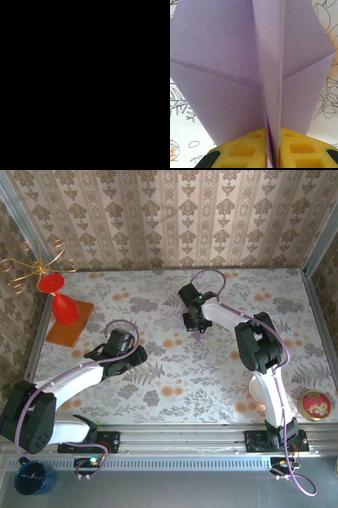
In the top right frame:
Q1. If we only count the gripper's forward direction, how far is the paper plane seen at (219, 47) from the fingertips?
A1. Approx. 1.3 cm.

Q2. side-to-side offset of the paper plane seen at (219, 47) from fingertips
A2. I'd say 3.1 cm left.

